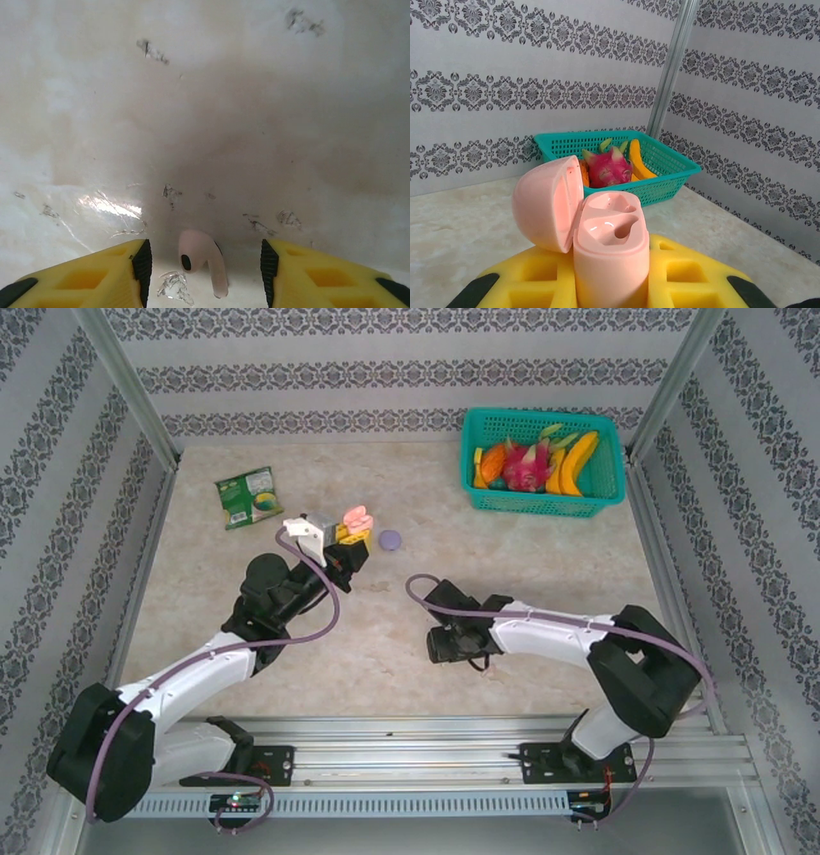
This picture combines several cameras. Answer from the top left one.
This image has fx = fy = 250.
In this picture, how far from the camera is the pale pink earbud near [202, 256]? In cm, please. ~10.2 cm.
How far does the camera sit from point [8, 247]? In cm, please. ~11.5 cm.
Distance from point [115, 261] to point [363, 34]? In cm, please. ~10.7 cm.
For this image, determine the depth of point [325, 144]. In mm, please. ~91 mm.
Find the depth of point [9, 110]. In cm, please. ~10.3 cm.
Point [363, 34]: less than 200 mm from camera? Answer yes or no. Yes.
